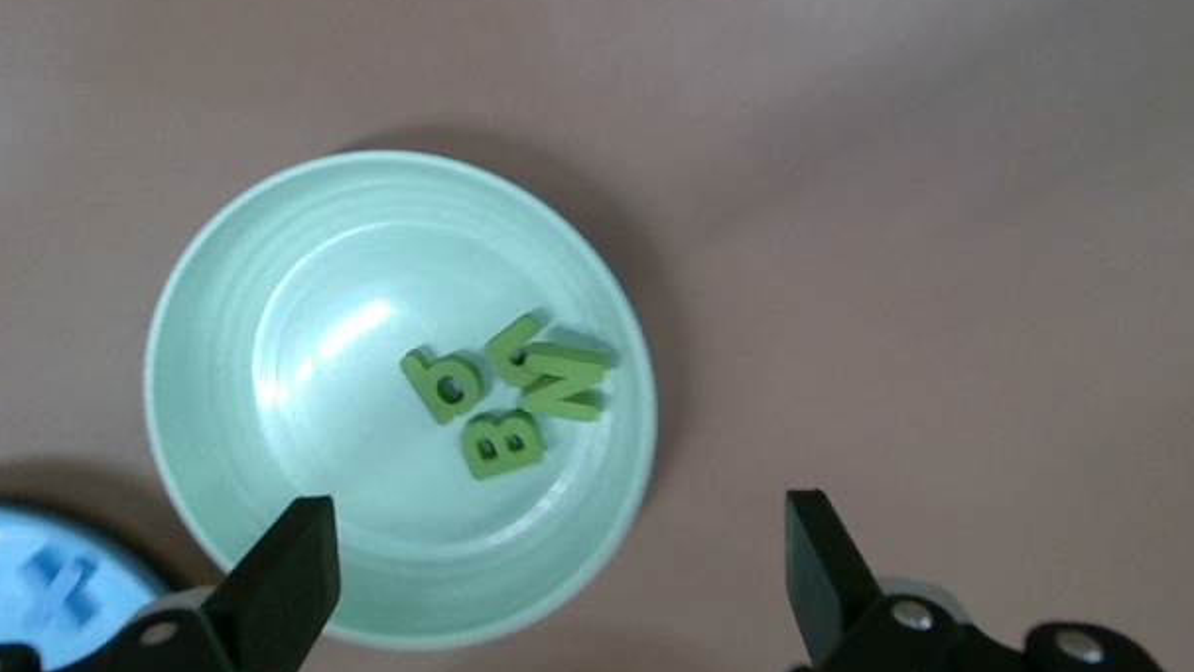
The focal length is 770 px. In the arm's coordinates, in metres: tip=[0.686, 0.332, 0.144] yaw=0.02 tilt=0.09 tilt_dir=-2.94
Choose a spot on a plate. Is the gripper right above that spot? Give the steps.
Plate: at (359, 261)
Where the gripper would land: (612, 338)
Offset right in the picture ≈ -0.102 m
Offset up in the picture ≈ 0.028 m
Picture right, in the arm's axes = (cos(yaw), sin(yaw)) = (cos(0.02), sin(0.02)) = (1.000, 0.020)
Picture up, in the arm's axes = (-sin(yaw), cos(yaw)) = (-0.020, 1.000)
Move = offset right × picture right + offset up × picture up = -0.102 × (1.000, 0.020) + 0.028 × (-0.020, 1.000) = (-0.103, 0.026) m
Goal = tip + move = (0.686, 0.332) + (-0.103, 0.026) = (0.583, 0.358) m
Distance to move = √((-0.103)² + 0.026²) = 0.106 m
Lined up (within 0.02 m)? 0.106 ≥ 0.02, so no
